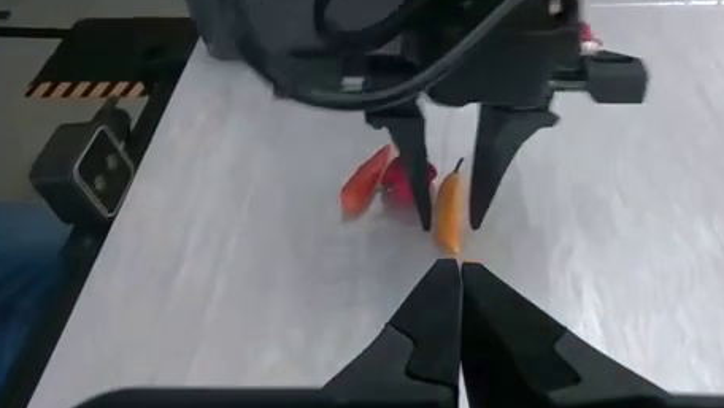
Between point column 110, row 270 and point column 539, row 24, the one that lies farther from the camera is point column 110, row 270.
